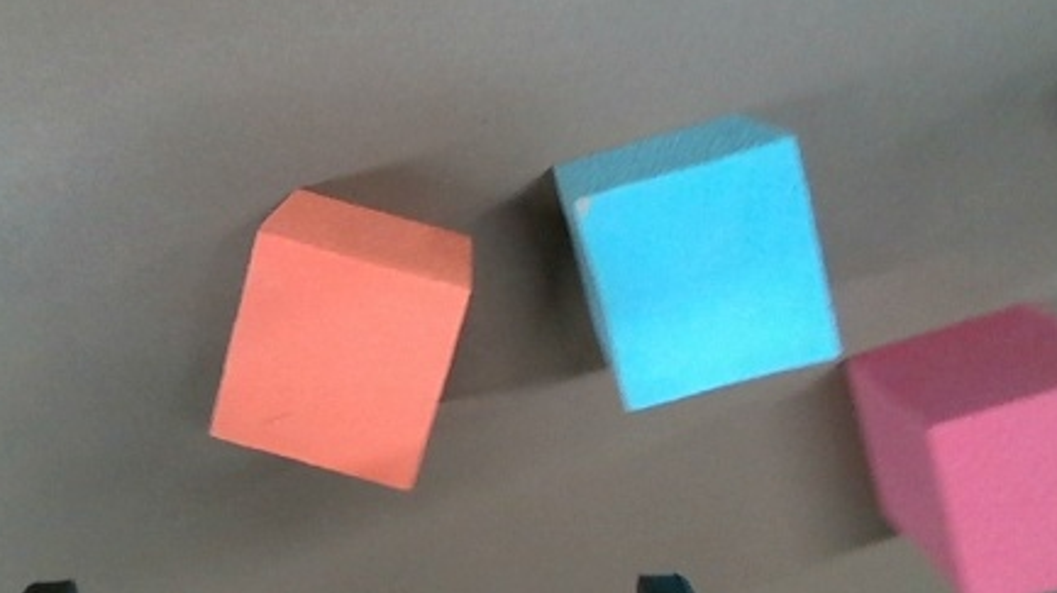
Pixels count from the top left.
Would a 9.3 cm slot accommodate the orange block widthwise? Write 1 for yes and 0 for no.
1

what depth is the sky blue block at
In centimeters, please. No need to be exact. Digits only.
25

Does the photo show a deep pink block? Write 1 for yes and 0 for no.
1

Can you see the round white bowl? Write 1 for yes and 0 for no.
0

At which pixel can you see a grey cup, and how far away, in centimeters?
no grey cup in this image

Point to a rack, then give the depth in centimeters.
not in view

